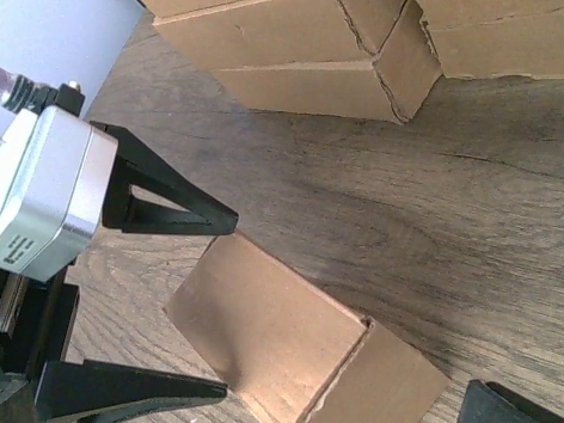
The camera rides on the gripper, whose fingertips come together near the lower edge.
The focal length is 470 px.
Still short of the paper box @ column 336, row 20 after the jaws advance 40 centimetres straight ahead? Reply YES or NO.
NO
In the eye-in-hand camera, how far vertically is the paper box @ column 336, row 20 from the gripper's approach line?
The paper box @ column 336, row 20 is 7.4 centimetres up.
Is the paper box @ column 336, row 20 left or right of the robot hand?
From what I can see, right.
